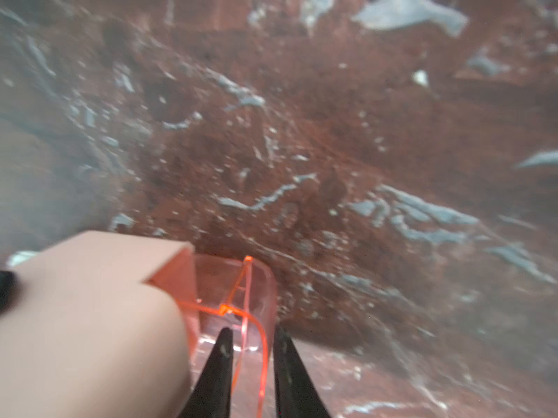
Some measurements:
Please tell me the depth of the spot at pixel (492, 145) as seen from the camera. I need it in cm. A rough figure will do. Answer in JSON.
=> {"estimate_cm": 7}
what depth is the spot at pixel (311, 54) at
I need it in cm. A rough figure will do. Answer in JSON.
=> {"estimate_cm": 7}
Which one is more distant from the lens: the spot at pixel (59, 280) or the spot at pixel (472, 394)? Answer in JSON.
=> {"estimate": "spot at pixel (472, 394)"}
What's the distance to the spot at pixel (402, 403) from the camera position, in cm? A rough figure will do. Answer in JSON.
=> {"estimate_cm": 10}
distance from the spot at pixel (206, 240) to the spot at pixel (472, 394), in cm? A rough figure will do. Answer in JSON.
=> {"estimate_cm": 11}
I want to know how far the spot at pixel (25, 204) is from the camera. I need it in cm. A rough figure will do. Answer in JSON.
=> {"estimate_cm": 11}
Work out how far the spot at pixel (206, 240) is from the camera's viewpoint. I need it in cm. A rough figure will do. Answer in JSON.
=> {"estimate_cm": 10}
